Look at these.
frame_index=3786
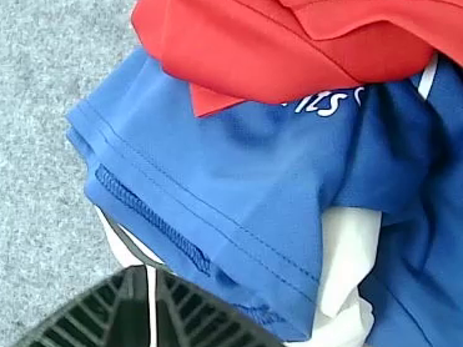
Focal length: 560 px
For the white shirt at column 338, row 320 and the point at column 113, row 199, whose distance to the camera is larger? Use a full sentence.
Of the two, the white shirt at column 338, row 320 and the point at column 113, row 199, the farther is the point at column 113, row 199.
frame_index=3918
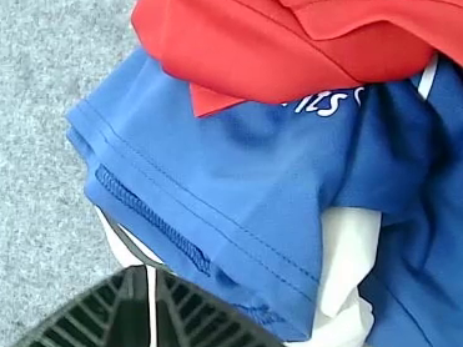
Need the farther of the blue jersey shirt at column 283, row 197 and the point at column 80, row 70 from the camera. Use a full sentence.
Out of the blue jersey shirt at column 283, row 197 and the point at column 80, row 70, the one further from the camera is the point at column 80, row 70.
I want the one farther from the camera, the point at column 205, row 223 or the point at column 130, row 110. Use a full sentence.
As for the point at column 205, row 223 and the point at column 130, row 110, the farther away is the point at column 130, row 110.
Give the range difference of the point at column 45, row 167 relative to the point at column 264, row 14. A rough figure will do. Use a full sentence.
From the viewpoint, the point at column 45, row 167 is farther than the point at column 264, row 14 by approximately 140 mm.
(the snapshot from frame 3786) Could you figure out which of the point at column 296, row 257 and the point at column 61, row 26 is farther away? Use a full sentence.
Of the point at column 296, row 257 and the point at column 61, row 26, the one farther from the camera is the point at column 61, row 26.
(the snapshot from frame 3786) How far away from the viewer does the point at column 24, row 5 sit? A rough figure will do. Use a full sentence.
From the lens, the point at column 24, row 5 is about 387 mm away.
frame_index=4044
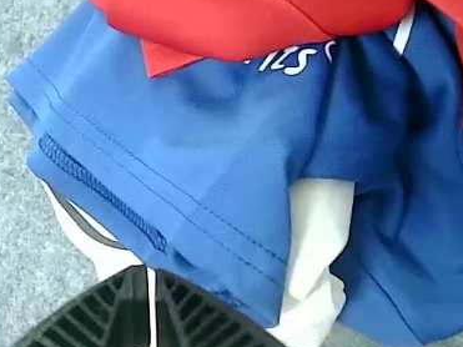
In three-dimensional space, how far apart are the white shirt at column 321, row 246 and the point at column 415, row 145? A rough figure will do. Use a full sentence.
The 3D distance between the white shirt at column 321, row 246 and the point at column 415, row 145 comes to 81 mm.
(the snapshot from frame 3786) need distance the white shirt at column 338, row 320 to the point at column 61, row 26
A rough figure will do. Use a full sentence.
The distance separating the white shirt at column 338, row 320 and the point at column 61, row 26 is roughly 265 mm.
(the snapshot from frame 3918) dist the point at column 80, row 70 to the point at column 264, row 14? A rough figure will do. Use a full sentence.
Measured in 3D, the distance from the point at column 80, row 70 to the point at column 264, row 14 is 181 mm.
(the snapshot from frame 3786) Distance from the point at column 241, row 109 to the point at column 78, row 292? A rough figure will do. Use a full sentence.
The point at column 78, row 292 and the point at column 241, row 109 sit about 156 mm from each other.
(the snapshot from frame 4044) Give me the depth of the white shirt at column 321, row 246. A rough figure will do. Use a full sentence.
Looking through the camera, the white shirt at column 321, row 246 is about 189 mm away.
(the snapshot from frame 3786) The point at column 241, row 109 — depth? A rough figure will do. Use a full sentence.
The z-distance from the camera to the point at column 241, row 109 is 264 mm.
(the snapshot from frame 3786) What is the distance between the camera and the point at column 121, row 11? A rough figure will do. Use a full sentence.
From the lens, the point at column 121, row 11 is about 358 mm away.
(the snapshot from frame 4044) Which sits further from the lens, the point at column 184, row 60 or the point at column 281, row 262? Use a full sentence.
Comparing the point at column 184, row 60 and the point at column 281, row 262, the more distant object is the point at column 184, row 60.
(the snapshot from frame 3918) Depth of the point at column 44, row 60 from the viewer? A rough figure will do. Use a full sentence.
From the lens, the point at column 44, row 60 is about 373 mm away.
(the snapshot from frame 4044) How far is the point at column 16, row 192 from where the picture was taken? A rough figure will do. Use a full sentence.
Looking through the camera, the point at column 16, row 192 is about 312 mm away.
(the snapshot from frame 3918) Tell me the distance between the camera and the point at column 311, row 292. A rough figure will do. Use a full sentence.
The distance from the camera to the point at column 311, row 292 is 203 mm.
